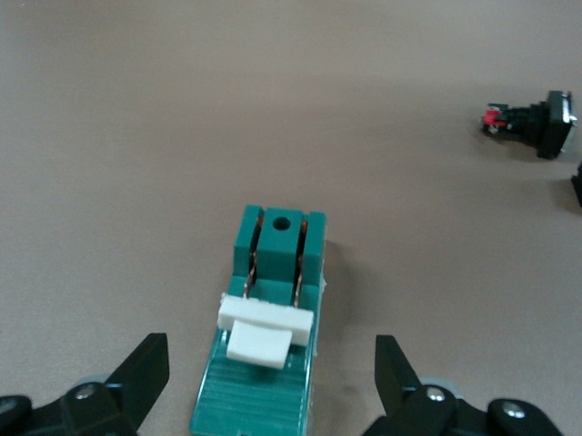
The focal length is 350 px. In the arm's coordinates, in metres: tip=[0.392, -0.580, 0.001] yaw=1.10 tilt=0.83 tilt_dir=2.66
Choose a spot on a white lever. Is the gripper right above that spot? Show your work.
White lever: at (262, 328)
Spot straight below the gripper: (271, 355)
Error right in the picture ≈ -0.002 m
Error up in the picture ≈ -0.003 m
Picture right, in the arm's axes = (cos(yaw), sin(yaw)) = (cos(1.10), sin(1.10)) = (0.454, 0.891)
Picture up, in the arm's axes = (-sin(yaw), cos(yaw)) = (-0.891, 0.454)
Move = error right × picture right + error up × picture up = -0.002 × (0.454, 0.891) + (-0.003) × (-0.891, 0.454) = (0.002, -0.003) m
New position = tip + move = (0.392, -0.580) + (0.002, -0.003) = (0.394, -0.583) m
Distance to move = √(0.002² + (-0.003)²) = 0.004 m
Lined up (within 0.02 m)? 0.004 < 0.02, so yes
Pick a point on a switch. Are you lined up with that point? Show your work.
Switch: at (274, 255)
Spot straight below the gripper: (271, 355)
Error right in the picture ≈ 0.002 m
Error up in the picture ≈ 0.032 m
Picture right, in the arm's axes = (cos(yaw), sin(yaw)) = (cos(1.10), sin(1.10)) = (0.454, 0.891)
Picture up, in the arm's axes = (-sin(yaw), cos(yaw)) = (-0.891, 0.454)
Move = error right × picture right + error up × picture up = 0.002 × (0.454, 0.891) + 0.032 × (-0.891, 0.454) = (-0.028, 0.016) m
New position = tip + move = (0.392, -0.580) + (-0.028, 0.016) = (0.364, -0.564) m
Distance to move = √((-0.028)² + 0.016²) = 0.032 m
Lined up (within 0.02 m)? 0.032 ≥ 0.02, so no
